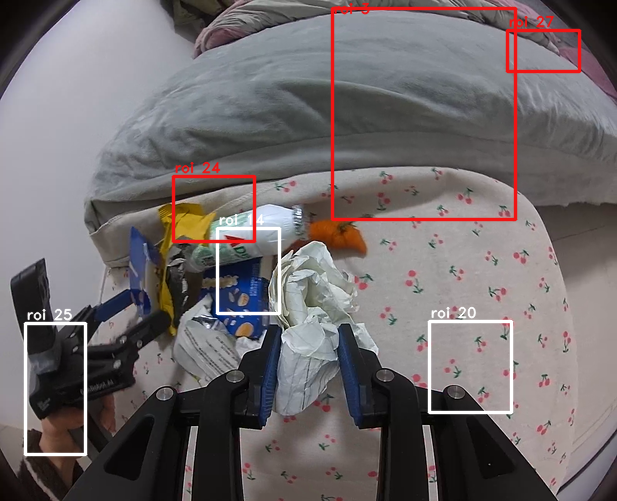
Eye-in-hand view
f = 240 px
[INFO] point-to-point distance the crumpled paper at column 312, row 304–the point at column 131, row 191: 217 mm
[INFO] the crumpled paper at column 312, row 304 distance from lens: 123 mm
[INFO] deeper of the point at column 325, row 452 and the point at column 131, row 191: the point at column 131, row 191
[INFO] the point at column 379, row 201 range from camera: 198 mm
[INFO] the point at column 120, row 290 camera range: 257 mm
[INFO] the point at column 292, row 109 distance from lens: 159 mm
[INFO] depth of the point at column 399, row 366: 152 mm
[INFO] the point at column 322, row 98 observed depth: 154 mm
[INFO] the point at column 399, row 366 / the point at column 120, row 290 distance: 351 mm
